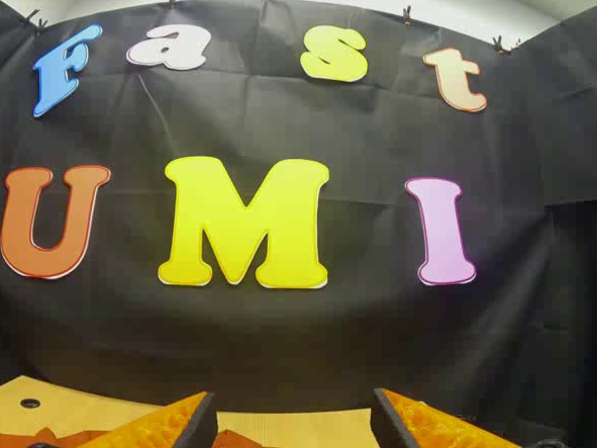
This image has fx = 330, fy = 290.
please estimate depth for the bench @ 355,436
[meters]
Maybe 0.564 metres.
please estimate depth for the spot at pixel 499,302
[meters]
Maybe 0.803 metres.
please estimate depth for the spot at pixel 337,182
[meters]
Maybe 0.773 metres.
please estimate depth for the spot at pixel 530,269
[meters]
Maybe 0.819 metres.
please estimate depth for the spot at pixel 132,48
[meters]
Maybe 0.701 metres.
